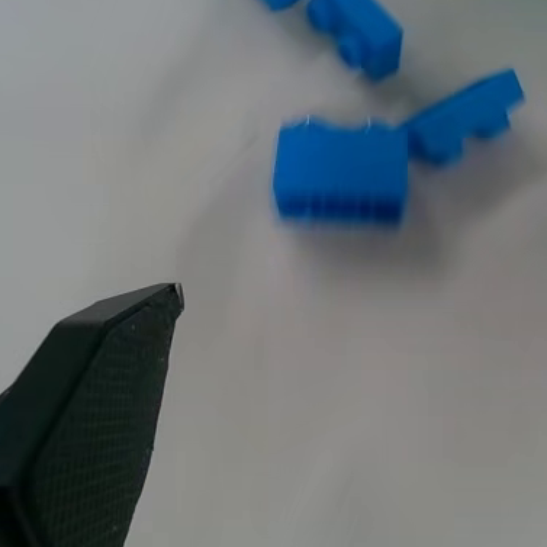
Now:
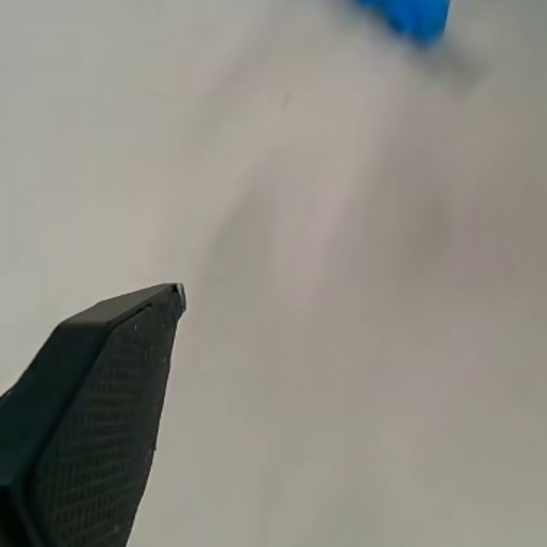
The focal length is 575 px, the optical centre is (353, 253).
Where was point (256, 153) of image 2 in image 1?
[210, 184]
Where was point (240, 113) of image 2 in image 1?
[190, 142]
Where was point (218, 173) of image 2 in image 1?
[170, 209]
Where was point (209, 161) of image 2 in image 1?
[160, 197]
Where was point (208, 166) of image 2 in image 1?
[159, 201]
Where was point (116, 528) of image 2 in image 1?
on the gripper
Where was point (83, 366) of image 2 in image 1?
on the gripper
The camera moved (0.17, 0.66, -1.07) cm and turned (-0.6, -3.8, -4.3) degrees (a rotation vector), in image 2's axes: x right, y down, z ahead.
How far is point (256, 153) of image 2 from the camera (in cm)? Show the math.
Same point in image 1: (210, 184)
Lens distortion: small
Corrected for the turn = (210, 184) rotated by (0.6, 3.8, 4.3) degrees = (255, 170)
Parallax in y = 170 − 153 = 17 px
Pixels from centre = 170 − 253 = -83 px
Depth = (focal length × move down − pixels from centre × move ahead) ÷ parallax = (575 × 0.66 − (-83) × (-1.07)) ÷ 17 = (379.5 − 88.81) ÷ 17 = 290.69 ÷ 17 = 17.1 cm
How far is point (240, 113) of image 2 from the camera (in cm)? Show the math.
Same point in image 1: (190, 142)
Lens distortion: small
Corrected for the turn = (190, 142) rotated by (0.6, 3.8, 4.3) degrees = (239, 127)
Parallax in y = 127 − 113 = 14 px
Pixels from centre = 127 − 253 = -126 px
Depth = (focal length × move down − pixels from centre × move ahead) ÷ parallax = (575 × 0.66 − (-126) × (-1.07)) ÷ 14 = (379.5 − 134.82) ÷ 14 = 244.68 ÷ 14 = 17.5 cm
